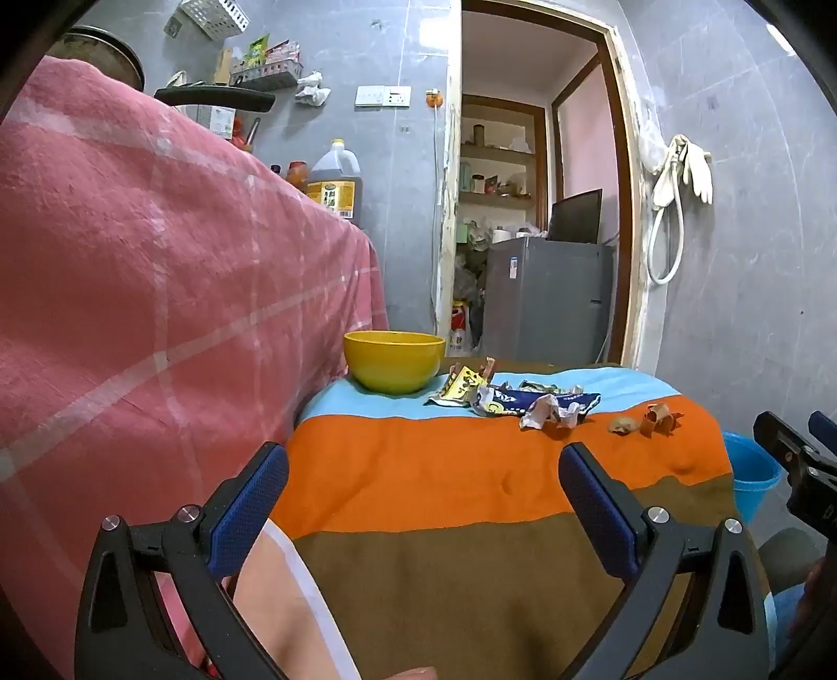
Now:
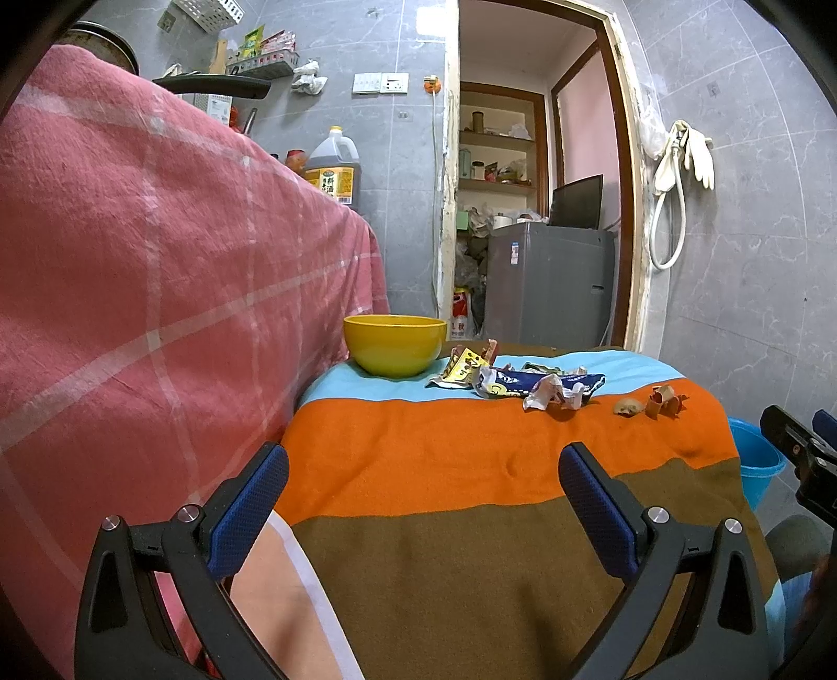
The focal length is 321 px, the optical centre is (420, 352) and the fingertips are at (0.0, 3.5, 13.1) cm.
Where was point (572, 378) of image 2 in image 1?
[568, 397]
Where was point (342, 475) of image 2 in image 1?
[342, 492]
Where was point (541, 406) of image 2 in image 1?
[537, 425]
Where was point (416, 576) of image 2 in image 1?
[413, 591]
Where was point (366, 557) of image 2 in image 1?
[366, 572]
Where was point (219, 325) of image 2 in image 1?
[224, 345]
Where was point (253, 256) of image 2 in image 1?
[257, 276]
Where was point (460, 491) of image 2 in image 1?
[456, 509]
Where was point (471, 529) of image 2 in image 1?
[466, 546]
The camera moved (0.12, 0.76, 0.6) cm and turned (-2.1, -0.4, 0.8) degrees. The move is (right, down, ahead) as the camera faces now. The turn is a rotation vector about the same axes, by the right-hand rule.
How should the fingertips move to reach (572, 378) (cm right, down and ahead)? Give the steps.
In image 1: (568, 397)
Lens distortion: small
With the camera's turn undone = (568, 397) rotated by (2.1, 0.4, -0.8) degrees = (571, 383)
Shift in y = 383 − 378 = 5 px, too small to triangulate
Depth ≈ 32.2 cm
Right of the camera ≈ 16.6 cm
Down from the camera ≈ 2.8 cm
Offset = (right, down, depth) − fingertips = (16.6, 2.8, 32.2) − (0.0, 3.5, 13.1) = (16.6, -0.7, 19.1) cm
Is that point where the fingertips would close? no
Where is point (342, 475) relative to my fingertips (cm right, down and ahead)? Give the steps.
In image 1: (342, 492)
Lens distortion: small
With the camera's turn undone = (342, 492) rotated by (2.1, 0.4, -0.8) degrees = (347, 479)
Shift in x = 347 − 342 = 5 px, too small to triangulate
Depth ≈ 21.1 cm
Right of the camera ≈ -5.5 cm
Down from the camera ≈ 8.7 cm
Offset = (right, down, depth) − fingertips = (-5.5, 8.7, 21.1) − (0.0, 3.5, 13.1) = (-5.5, 5.2, 8.0) cm
Is that point where the fingertips would close? no
